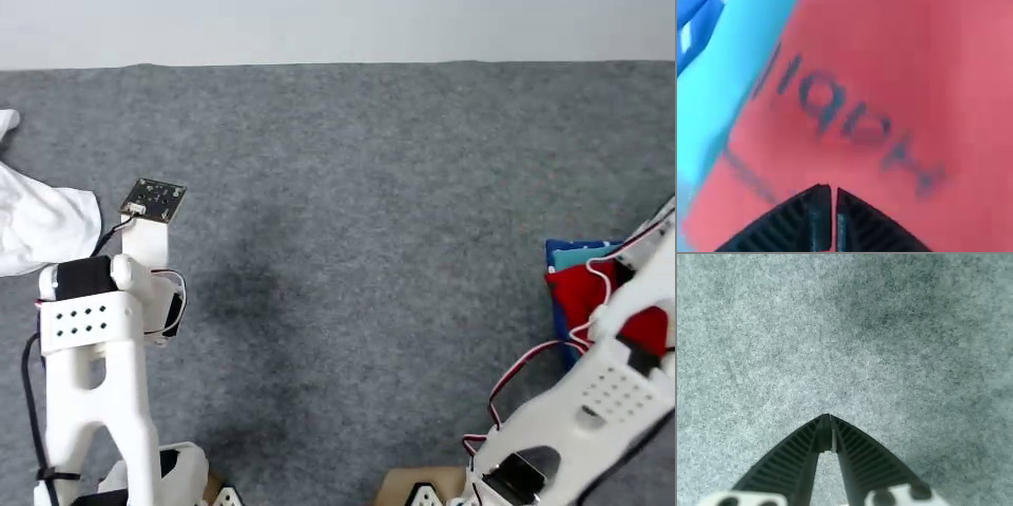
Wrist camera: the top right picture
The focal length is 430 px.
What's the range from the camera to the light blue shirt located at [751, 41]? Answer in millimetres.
161mm

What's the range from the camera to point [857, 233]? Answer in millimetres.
109mm

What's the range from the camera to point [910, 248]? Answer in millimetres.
102mm

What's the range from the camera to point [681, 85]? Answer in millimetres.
166mm

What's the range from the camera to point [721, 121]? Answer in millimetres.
171mm

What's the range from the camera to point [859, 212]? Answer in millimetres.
118mm

